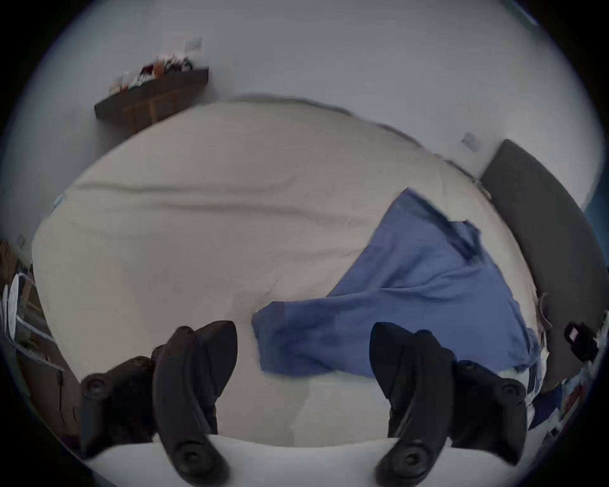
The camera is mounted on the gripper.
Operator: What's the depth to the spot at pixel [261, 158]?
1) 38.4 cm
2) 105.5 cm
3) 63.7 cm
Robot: 1)
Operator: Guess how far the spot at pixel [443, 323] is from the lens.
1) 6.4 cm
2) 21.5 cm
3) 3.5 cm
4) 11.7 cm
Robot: 2)
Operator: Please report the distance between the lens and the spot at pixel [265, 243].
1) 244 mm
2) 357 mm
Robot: 1)
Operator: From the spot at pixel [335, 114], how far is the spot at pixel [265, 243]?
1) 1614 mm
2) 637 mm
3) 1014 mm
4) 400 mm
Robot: 3)
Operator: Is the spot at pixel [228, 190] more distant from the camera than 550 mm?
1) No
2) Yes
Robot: 1)
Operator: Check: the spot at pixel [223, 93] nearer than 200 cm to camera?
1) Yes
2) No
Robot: 1)
